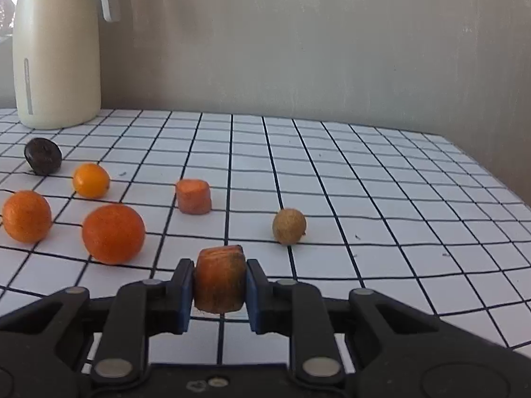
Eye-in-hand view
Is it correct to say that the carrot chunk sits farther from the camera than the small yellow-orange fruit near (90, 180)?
no
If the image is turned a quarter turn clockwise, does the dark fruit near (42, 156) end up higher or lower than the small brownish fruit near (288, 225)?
higher
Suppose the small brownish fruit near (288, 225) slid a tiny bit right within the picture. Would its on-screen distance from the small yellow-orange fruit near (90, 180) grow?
yes
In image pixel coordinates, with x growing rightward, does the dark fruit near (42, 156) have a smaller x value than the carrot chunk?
yes
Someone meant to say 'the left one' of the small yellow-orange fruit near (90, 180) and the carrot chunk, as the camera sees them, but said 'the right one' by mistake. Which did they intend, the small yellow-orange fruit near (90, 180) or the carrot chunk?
the small yellow-orange fruit
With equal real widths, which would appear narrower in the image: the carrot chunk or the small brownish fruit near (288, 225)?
the small brownish fruit
